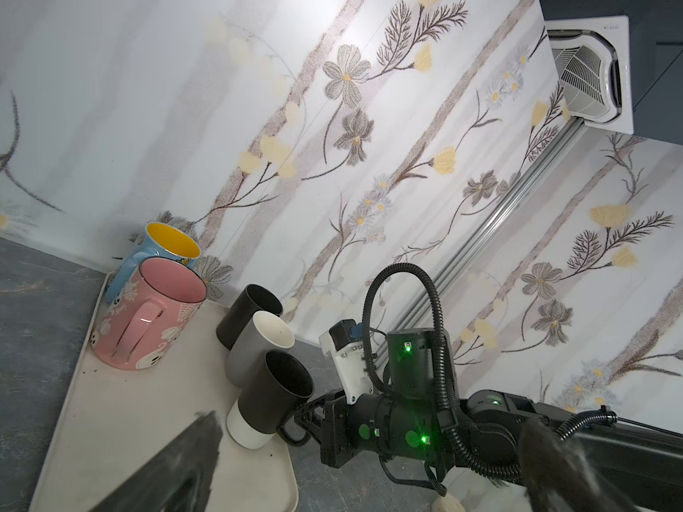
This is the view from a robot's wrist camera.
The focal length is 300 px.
Input: Which way should the camera pan to push the beige tray @ <126, 412> out of the frame as quickly as possible: right or left?
[a] right
[b] left
Output: a
Input: If the pink mug slid straight away from the gripper, which way would it move across this image, right or left?
[a] right
[b] left
Output: b
